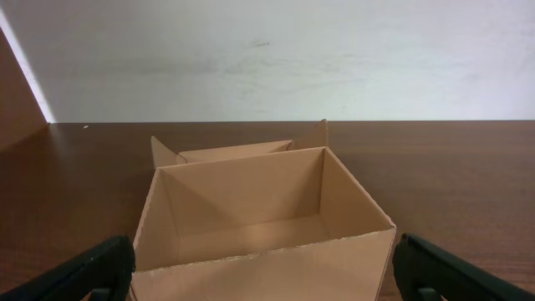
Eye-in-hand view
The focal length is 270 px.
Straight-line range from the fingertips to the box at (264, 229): 25.2 cm.
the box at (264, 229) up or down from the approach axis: Down.
